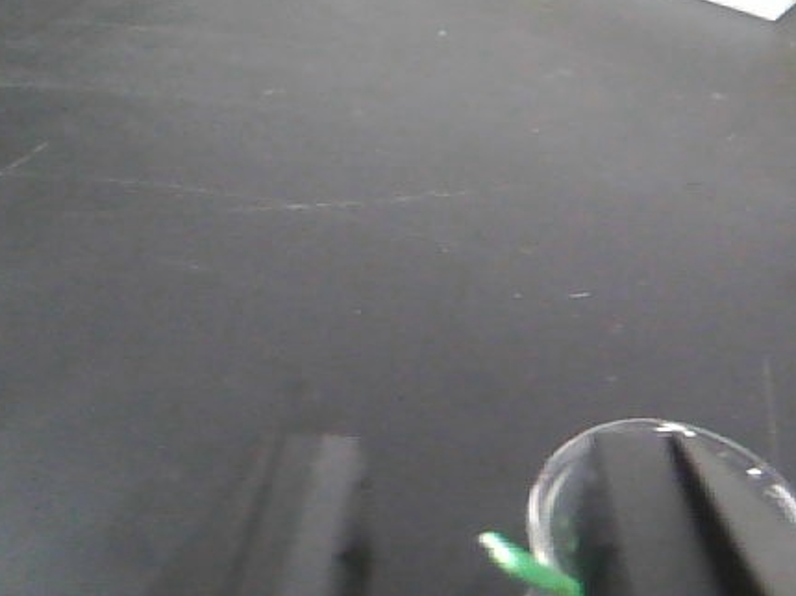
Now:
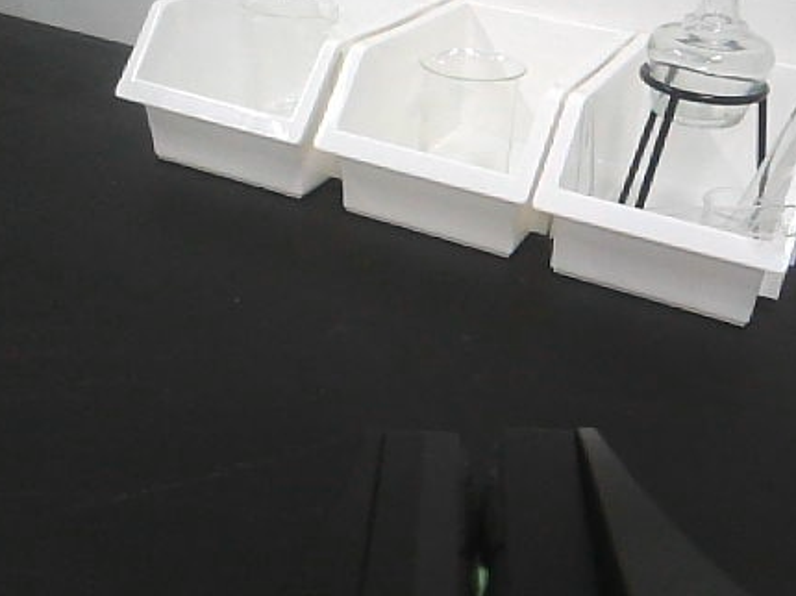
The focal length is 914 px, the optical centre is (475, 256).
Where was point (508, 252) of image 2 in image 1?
[775, 14]
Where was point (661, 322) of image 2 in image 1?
out of view
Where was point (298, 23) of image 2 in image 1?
out of view
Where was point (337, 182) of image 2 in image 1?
out of view
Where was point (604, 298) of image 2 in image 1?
out of view
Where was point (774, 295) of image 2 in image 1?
out of view
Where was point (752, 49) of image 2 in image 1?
out of view
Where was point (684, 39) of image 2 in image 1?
out of view
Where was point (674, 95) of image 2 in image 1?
out of view
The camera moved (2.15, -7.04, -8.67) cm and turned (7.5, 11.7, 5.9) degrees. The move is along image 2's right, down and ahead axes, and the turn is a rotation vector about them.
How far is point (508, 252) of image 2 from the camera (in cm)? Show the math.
Match in image 1: (775, 14)
Lens distortion: small
With the camera's turn undone = (775, 14) rotated by (-7.5, -11.7, -5.9) degrees = (555, 128)
Shift in y = 128 - 252 = -124 px
Pixels from centre = 128 - 256 = -128 px
Depth = (focal length · move down - pixels from centre · move ahead) / shift = (914 · (-7.04) - (-128) · (-8.67)) / (-124) = (-6434.56 - 1109.76) / (-124) = -7544.32 / (-124) = 60.8 cm
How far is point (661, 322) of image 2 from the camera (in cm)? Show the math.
Match in image 1: out of view, so can't triangulate
Depth by eye ≈ 55.9 cm
